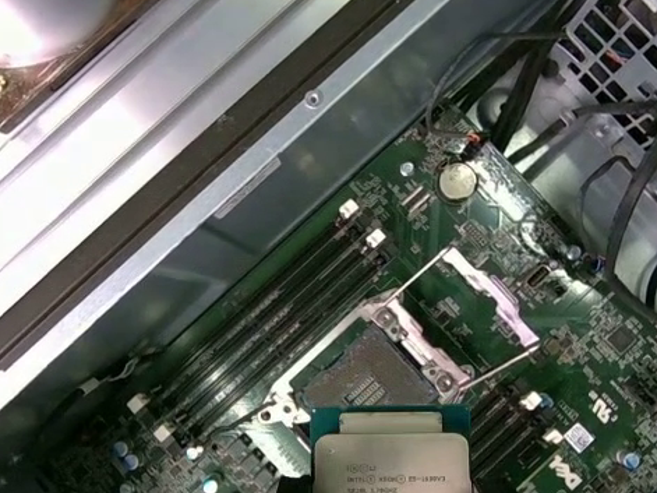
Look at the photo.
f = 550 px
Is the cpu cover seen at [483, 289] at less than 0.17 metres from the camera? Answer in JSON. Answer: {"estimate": false}
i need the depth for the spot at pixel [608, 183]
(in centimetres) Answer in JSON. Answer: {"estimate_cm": 30.7}
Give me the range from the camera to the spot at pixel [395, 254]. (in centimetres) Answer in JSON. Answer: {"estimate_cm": 29.8}
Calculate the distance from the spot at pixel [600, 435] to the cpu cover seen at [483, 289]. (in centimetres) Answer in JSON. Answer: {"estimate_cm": 10.0}
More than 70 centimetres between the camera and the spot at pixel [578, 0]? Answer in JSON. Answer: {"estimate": false}
